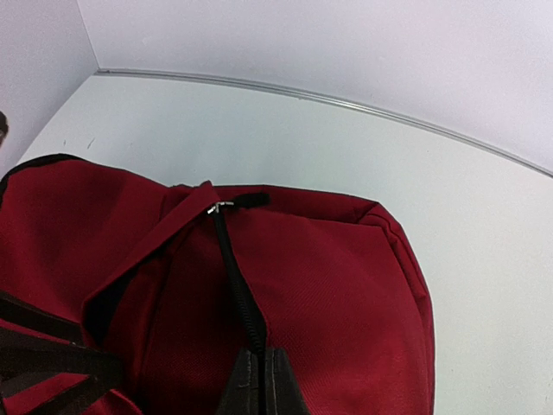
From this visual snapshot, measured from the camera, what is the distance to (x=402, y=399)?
0.437ft

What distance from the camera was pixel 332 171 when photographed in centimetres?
41.1

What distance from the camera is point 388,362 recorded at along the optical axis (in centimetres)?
14.4

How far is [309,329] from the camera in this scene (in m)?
0.153

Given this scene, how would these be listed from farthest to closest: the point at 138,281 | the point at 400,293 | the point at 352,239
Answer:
the point at 352,239 > the point at 400,293 > the point at 138,281

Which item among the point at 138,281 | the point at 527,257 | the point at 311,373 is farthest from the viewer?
the point at 527,257

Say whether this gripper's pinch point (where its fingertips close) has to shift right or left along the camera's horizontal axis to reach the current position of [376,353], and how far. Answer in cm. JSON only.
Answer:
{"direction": "right", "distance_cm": 5.7}

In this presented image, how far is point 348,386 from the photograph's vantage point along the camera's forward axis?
133 mm

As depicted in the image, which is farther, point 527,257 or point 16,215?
point 527,257

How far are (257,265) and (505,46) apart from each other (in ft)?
1.665

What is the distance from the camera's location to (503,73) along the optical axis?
14.36 inches

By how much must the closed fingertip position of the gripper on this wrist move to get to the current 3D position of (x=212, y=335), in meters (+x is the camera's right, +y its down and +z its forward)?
(-0.034, 0.020, 0.059)

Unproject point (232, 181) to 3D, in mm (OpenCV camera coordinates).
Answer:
(-52, -36, 397)

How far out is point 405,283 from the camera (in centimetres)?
20.6

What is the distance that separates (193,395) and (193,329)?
38 mm

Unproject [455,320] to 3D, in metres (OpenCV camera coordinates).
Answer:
(0.229, 0.139, 0.302)

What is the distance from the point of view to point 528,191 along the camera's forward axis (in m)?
0.414

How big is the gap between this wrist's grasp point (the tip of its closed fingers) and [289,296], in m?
0.077

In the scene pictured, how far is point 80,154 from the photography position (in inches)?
16.51

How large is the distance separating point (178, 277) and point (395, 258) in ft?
0.540

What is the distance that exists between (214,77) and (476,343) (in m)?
0.622

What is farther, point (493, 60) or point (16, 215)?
point (493, 60)

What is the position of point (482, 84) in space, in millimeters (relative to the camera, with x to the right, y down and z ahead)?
(371, -216, 398)

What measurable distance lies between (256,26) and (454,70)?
1.138 ft

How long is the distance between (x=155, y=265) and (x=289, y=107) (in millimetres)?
383

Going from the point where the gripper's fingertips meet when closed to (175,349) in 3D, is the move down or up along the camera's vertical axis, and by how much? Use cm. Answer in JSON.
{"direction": "down", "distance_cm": 2.6}

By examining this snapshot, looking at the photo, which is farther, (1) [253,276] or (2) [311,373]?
(1) [253,276]
